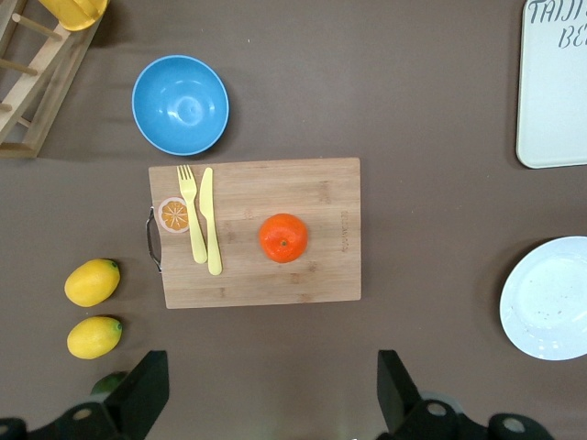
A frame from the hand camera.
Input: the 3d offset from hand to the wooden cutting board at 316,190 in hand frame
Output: Right: 4.2 cm; up: 8.0 cm; forward: 40.8 cm.
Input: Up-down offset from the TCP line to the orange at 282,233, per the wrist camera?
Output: Up: 1.7 cm.
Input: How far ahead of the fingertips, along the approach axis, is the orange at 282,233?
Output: 36.0 cm.
